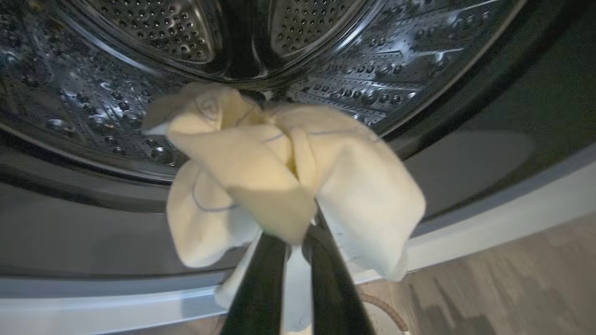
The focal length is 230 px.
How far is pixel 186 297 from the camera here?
0.737ft

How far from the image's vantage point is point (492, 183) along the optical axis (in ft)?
0.393

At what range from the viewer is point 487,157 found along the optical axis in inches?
4.89

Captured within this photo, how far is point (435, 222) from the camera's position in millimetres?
148

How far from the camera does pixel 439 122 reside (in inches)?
6.10

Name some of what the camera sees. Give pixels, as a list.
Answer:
- clothes (261, 168)

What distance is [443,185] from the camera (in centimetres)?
14.2

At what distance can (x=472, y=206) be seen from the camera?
12.9 centimetres

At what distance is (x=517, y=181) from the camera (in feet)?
0.365
